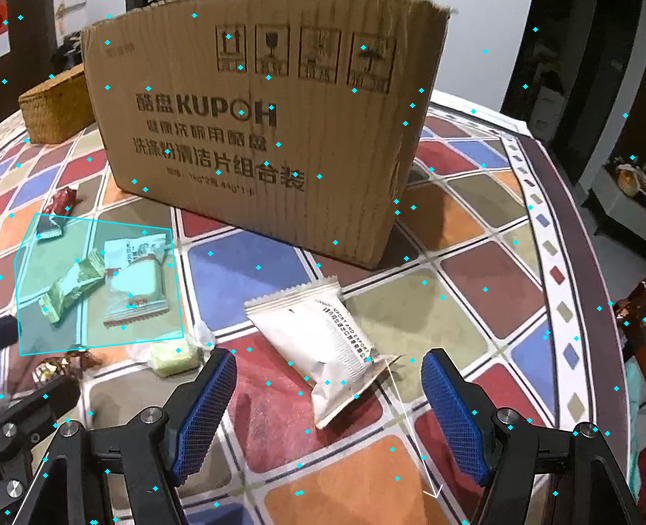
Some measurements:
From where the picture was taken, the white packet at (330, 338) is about 13 cm away.
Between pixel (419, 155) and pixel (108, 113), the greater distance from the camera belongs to pixel (419, 155).
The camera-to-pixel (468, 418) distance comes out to 7 cm.
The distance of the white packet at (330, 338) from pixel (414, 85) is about 11 cm.
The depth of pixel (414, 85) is 10 cm.
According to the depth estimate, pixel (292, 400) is 13 cm from the camera.
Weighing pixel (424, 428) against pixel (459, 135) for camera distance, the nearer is pixel (424, 428).
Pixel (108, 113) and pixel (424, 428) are 28 cm apart.
